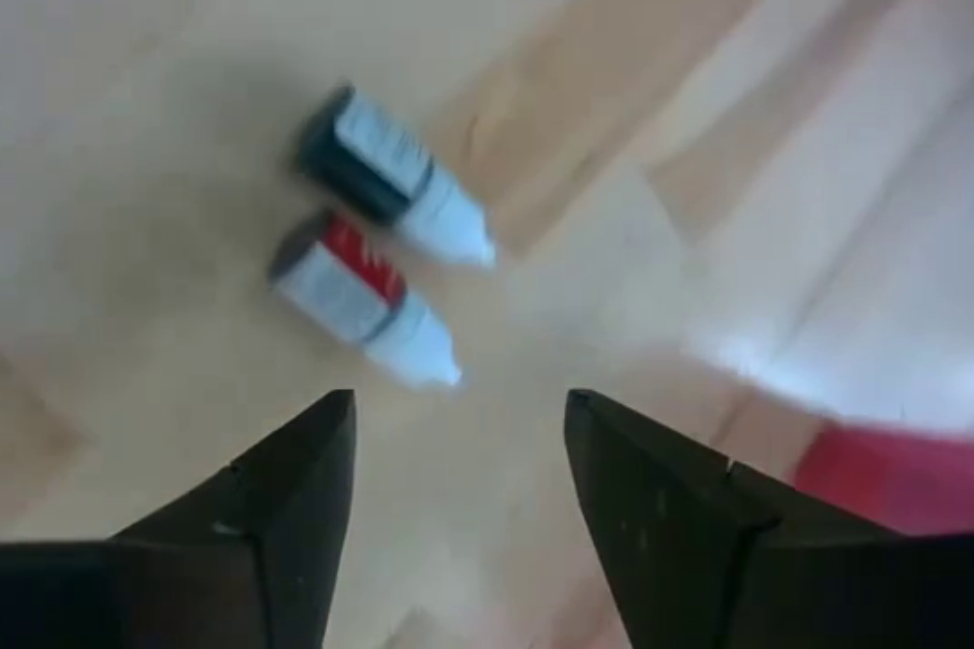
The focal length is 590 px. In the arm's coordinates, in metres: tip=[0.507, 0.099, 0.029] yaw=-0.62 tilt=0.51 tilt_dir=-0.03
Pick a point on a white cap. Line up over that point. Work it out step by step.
White cap: at (410, 348)
Spot straight below the gripper: (401, 388)
Offset right in the picture ≈ -0.005 m
Offset up in the picture ≈ 0.012 m
Picture right, in the arm's axes = (cos(yaw), sin(yaw)) = (cos(-0.62), sin(-0.62)) = (0.814, -0.581)
Picture up, in the arm's axes = (-sin(yaw), cos(yaw)) = (0.581, 0.814)
Move = offset right × picture right + offset up × picture up = -0.005 × (0.814, -0.581) + 0.012 × (0.581, 0.814) = (0.003, 0.013) m
Goal = tip + move = (0.507, 0.099) + (0.003, 0.013) = (0.510, 0.112) m
Length of the move = √(0.003² + 0.013²) = 0.013 m
Already lined up (within 0.02 m)? 0.013 < 0.02, so yes
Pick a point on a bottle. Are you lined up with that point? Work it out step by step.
Bottle: at (361, 155)
Spot straight below the gripper: (401, 388)
Offset right in the picture ≈ -0.017 m
Offset up in the picture ≈ 0.049 m
Picture right, in the arm's axes = (cos(yaw), sin(yaw)) = (cos(-0.62), sin(-0.62)) = (0.814, -0.581)
Picture up, in the arm's axes = (-sin(yaw), cos(yaw)) = (0.581, 0.814)
Move = offset right × picture right + offset up × picture up = -0.017 × (0.814, -0.581) + 0.049 × (0.581, 0.814) = (0.015, 0.050) m
Goal = tip + move = (0.507, 0.099) + (0.015, 0.050) = (0.522, 0.149) m
Length of the move = √(0.015² + 0.050²) = 0.052 m
Lined up (within 0.02 m)? 0.052 ≥ 0.02, so no
